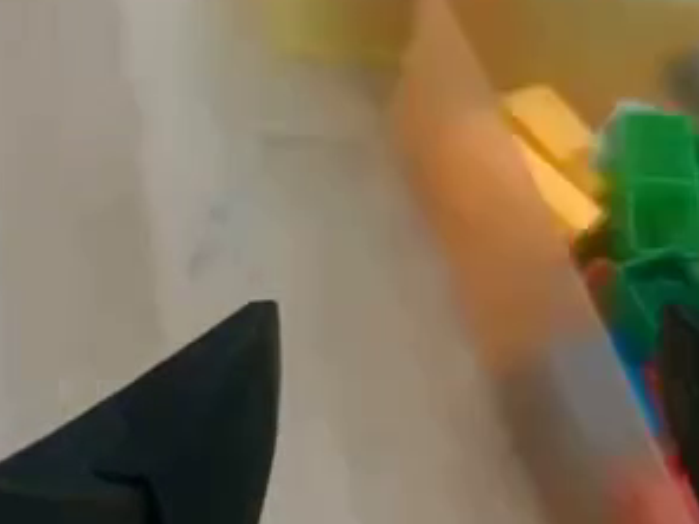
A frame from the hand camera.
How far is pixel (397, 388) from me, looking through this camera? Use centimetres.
Somewhere near 25.2 centimetres.
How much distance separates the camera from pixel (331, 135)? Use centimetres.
It's 30.1 centimetres away.
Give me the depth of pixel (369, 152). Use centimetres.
Pixel (369, 152) sits about 30.3 centimetres away.
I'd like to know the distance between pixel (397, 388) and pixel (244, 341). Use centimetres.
Best guess: 16.5 centimetres.
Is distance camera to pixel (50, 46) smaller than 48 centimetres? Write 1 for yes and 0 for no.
1
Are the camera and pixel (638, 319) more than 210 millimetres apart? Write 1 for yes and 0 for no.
1
